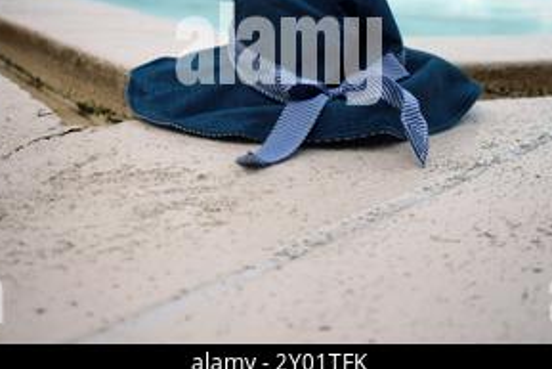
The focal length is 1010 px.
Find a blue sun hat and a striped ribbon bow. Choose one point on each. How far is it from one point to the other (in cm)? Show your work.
Blue sun hat: at (314, 71), depth ≈ 100.9 cm
Striped ribbon bow: at (318, 96), depth ≈ 96.7 cm
Difference across the image ≈ 2.4 cm
Depth difference = 100.9 − 96.7 = 4.2 cm
Distance = √(difference across the image² + depth difference²) = √(2.4² + 4.2²) = 4.8 cm
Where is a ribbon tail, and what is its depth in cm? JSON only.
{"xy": [287, 132], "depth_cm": 92.1}
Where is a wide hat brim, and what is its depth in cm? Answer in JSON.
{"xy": [264, 111], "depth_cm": 96.0}
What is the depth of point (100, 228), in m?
0.773
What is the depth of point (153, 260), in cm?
73.2
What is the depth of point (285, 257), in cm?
73.7
